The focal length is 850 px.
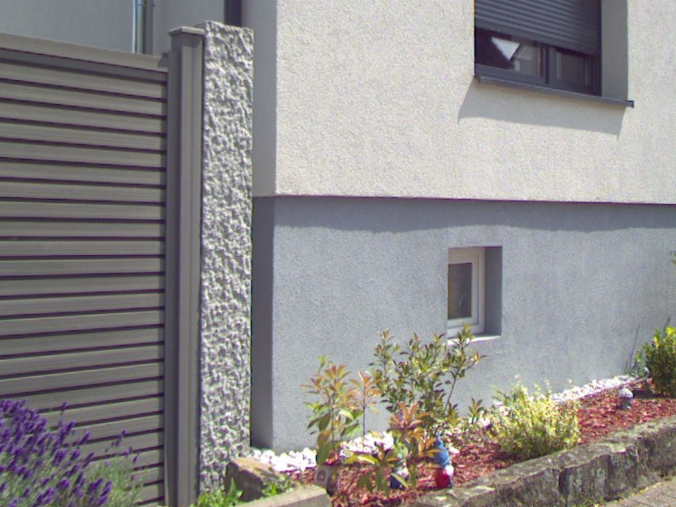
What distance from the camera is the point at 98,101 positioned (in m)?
3.14

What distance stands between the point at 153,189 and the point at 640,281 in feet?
16.4

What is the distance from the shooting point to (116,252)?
10.6ft

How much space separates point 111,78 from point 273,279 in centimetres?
165

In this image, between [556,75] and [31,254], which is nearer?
[31,254]

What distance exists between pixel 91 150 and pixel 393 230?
92.0 inches

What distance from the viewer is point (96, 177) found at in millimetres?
3180

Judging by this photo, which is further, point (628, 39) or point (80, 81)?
point (628, 39)

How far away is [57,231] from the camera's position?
307 centimetres

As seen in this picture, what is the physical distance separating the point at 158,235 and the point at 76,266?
14.7 inches

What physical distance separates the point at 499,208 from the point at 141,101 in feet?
10.3

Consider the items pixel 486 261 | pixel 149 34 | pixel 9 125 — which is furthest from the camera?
pixel 486 261

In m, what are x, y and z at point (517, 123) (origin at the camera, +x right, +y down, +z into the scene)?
(1.25, -0.87, 5.85)

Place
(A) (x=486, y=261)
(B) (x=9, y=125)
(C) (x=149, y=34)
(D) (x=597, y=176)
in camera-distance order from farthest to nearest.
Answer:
(D) (x=597, y=176)
(A) (x=486, y=261)
(C) (x=149, y=34)
(B) (x=9, y=125)

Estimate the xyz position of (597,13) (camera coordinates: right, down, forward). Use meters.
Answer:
(2.18, -1.94, 6.96)

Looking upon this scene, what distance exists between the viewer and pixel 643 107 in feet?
22.9

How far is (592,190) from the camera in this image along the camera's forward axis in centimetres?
650

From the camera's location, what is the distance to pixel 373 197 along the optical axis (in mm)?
4979

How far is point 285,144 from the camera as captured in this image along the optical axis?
4.49 meters

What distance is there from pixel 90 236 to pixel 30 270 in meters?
0.26

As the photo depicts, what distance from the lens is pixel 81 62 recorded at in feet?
10.2

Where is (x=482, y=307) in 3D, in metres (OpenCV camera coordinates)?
(1.00, 0.36, 5.92)
